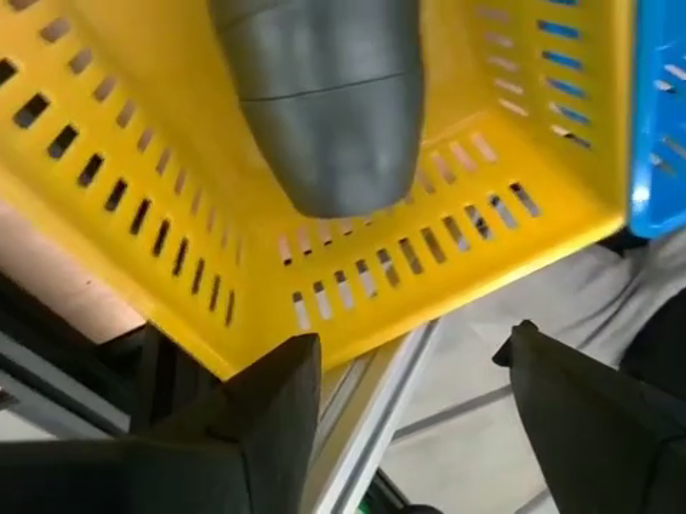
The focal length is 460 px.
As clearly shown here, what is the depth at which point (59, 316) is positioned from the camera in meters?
0.16

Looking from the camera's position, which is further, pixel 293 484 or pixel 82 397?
pixel 82 397

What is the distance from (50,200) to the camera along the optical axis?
76mm

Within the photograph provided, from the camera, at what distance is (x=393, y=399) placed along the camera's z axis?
11.7cm

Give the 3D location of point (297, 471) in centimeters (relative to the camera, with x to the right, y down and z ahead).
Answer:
(-0.8, 4.0, 8.6)

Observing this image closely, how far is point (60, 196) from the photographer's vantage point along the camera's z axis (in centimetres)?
7.8

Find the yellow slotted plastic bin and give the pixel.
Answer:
(123, 186)

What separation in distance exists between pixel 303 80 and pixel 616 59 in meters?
0.06

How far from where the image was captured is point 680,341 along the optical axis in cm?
53.0

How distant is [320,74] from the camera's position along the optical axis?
0.08 metres

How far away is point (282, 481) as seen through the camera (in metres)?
0.08

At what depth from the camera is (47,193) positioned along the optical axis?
0.250ft

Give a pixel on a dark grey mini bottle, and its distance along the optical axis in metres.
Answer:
(323, 99), 0.085 metres

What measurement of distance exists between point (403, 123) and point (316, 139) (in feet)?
0.06

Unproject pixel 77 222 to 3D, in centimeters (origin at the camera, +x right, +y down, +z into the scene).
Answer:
(-4.4, -0.6, 8.0)

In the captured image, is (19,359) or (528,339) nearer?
(528,339)

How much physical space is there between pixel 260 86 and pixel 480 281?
6.6 cm
